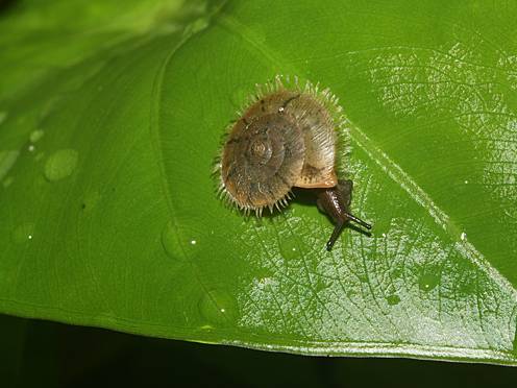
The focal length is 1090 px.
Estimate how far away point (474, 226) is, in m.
0.101
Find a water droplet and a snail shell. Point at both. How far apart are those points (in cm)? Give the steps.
Water droplet: pixel (180, 241), depth ≈ 10.8 cm
Snail shell: pixel (281, 146), depth ≈ 11.4 cm
Difference in the image plane ≈ 1.4 cm
Depth difference = 11.4 - 10.8 = 0.6 cm
Distance = sqrt(difference in the image plane^2 + depth difference^2) = sqrt(1.4^2 + 0.6^2) = 1.5 cm
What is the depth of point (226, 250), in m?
0.108
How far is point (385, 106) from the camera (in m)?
0.106
